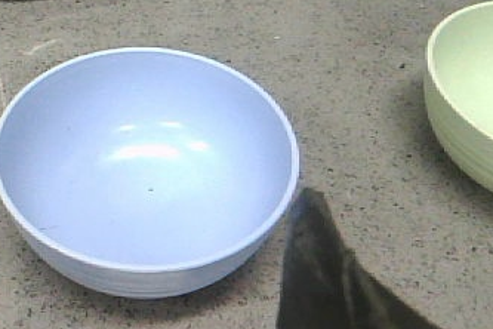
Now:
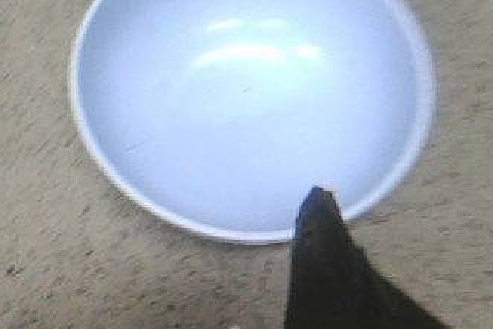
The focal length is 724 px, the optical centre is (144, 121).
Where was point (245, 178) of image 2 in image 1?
[146, 260]
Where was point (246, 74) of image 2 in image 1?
[150, 175]
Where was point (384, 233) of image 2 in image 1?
[272, 310]
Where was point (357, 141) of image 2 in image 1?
[244, 221]
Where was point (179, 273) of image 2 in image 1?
out of view
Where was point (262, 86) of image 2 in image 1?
[164, 185]
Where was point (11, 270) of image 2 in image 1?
out of view
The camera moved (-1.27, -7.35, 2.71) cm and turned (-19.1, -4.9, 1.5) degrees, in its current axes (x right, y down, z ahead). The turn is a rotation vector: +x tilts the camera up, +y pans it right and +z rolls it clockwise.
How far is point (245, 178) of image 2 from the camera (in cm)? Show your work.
Match in image 1: (146, 260)
Lens distortion: small
Without the rotation = (146, 260) rotated by (19.1, 4.9, -1.5) degrees = (209, 15)
Disparity in y = 15 - 178 = -163 px
Pixels from centre = 15 - 121 = -106 px
Depth = (focal length × move down - pixels from centre × move ahead) / disparity = (724 × (-7.35) - (-106) × 2.71) / (-163) = (-5321.4 - (-287.26)) / (-163) = -5034.14 / (-163) = 30.9 cm
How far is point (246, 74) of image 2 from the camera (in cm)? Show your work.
Match in image 1: (150, 175)
Lens distortion: small
Without the rotation = (150, 175) rotated by (19.1, 4.9, -1.5) degrees = (212, -72)
Disparity in y = -72 - 74 = -146 px
Pixels from centre = -72 - 121 = -193 px
Depth = (focal length × move down - pixels from centre × move ahead) / disparity = (724 × (-7.35) - (-193) × 2.71) / (-146) = (-5321.4 - (-523.03)) / (-146) = -4798.37 / (-146) = 32.9 cm
